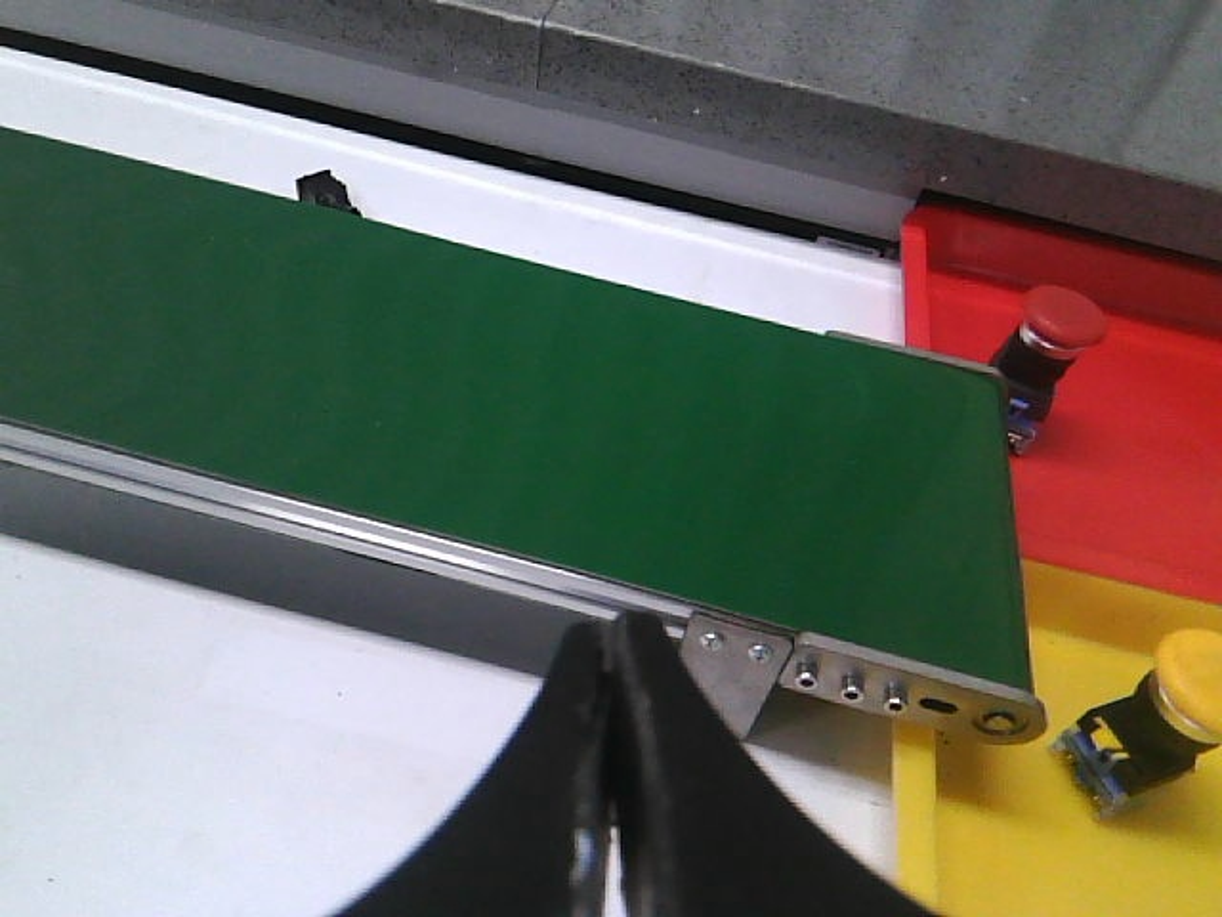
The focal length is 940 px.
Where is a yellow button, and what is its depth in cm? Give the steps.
Pixel: (1190, 654)
Opposite edges: (1188, 629), (1188, 719)
Apparent span = 719 - 629 = 90 px
Physical span ≈ 3.0 cm
Depth = focal length * physical span / apparent span = 940 * 3.0 / 90 = 31.3 cm
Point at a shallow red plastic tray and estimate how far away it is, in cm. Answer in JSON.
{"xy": [1117, 482], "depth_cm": 45.5}
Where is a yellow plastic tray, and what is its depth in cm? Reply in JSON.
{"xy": [999, 831], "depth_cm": 33.1}
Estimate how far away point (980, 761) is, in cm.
34.9
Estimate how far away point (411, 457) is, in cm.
32.3
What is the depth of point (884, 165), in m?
0.51
